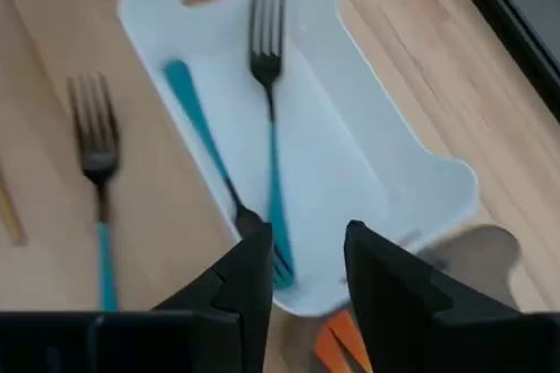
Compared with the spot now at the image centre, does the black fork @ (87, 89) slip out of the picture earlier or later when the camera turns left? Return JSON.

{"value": "later"}

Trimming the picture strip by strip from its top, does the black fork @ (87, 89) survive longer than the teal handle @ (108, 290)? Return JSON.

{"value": "no"}

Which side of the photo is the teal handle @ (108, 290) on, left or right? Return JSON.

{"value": "left"}

